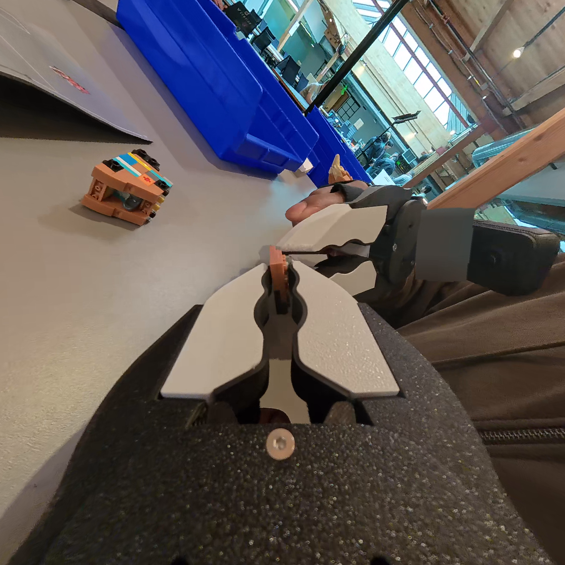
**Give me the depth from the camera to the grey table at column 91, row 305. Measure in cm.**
Estimated at 12.9 cm.

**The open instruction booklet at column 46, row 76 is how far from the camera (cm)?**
About 15.9 cm.

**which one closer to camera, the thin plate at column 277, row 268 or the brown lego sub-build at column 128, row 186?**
That's the thin plate.

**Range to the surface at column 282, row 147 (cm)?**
Maybe 48.0 cm.

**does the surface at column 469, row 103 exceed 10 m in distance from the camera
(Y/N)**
N

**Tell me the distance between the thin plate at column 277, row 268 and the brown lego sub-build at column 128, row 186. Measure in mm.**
114 mm or so.

